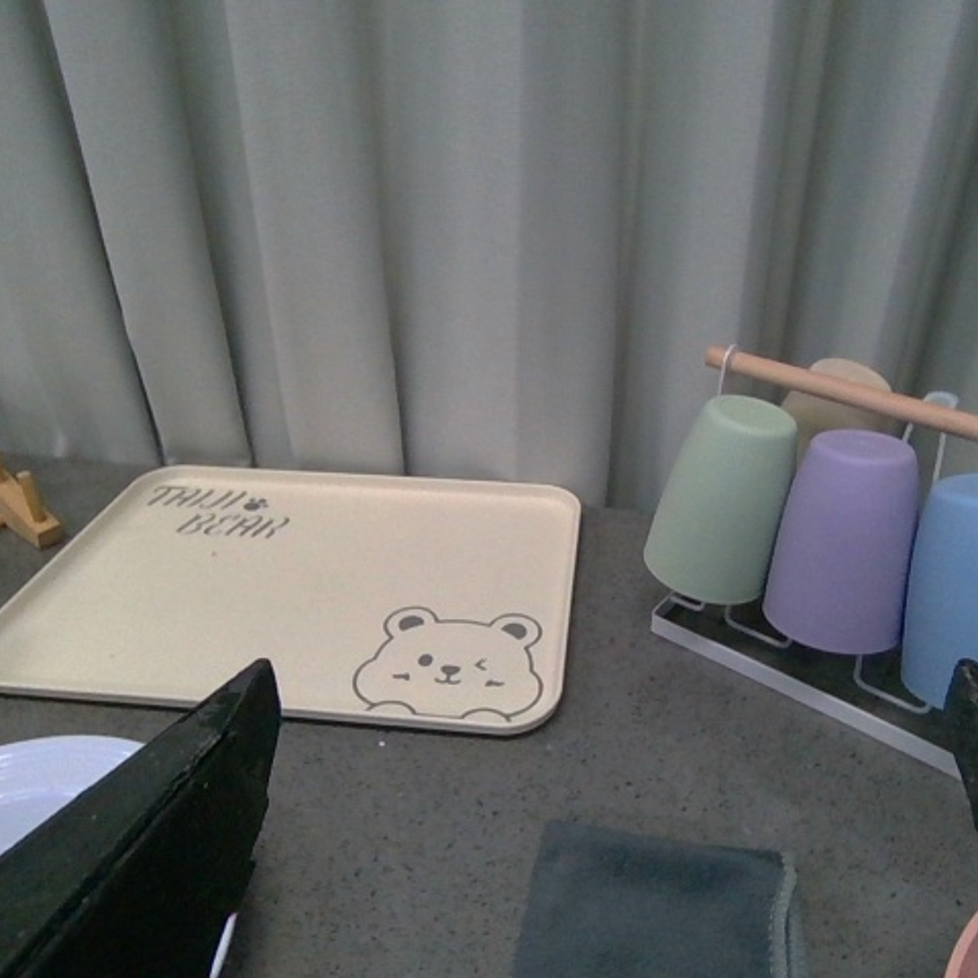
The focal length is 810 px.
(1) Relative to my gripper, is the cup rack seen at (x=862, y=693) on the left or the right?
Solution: Right
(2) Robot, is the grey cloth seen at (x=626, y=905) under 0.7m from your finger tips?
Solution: Yep
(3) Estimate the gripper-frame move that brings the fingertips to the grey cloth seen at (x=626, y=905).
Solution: Right 0.034m / down 0.268m / forward 0.145m
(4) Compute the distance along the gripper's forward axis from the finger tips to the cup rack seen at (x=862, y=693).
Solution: 0.281m
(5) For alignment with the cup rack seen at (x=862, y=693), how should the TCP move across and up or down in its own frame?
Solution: Right 0.187m / down 0.269m
